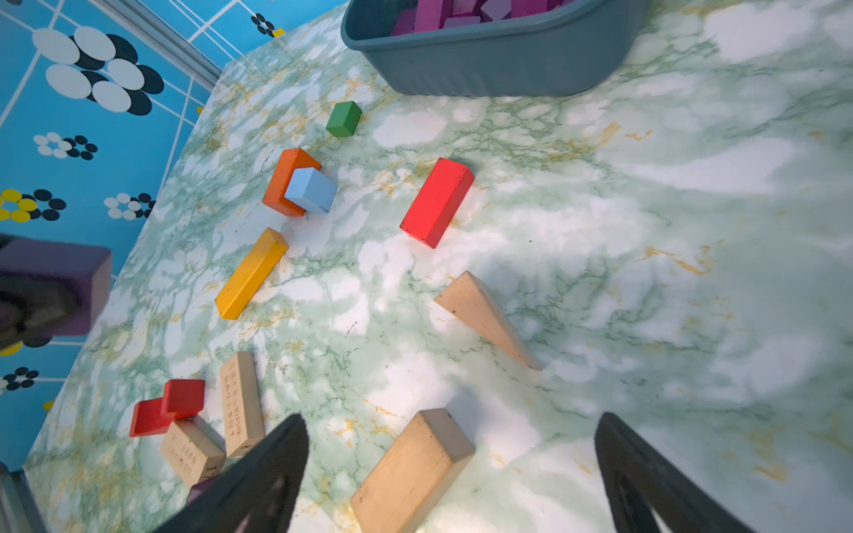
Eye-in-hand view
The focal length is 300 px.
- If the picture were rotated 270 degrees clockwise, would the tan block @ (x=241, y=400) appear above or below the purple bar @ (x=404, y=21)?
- Below
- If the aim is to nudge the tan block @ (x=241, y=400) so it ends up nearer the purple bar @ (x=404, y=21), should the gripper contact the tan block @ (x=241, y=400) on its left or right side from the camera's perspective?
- Left
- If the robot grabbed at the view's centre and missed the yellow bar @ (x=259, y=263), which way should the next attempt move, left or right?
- Left
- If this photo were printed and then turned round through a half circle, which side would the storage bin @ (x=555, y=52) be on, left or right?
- Left
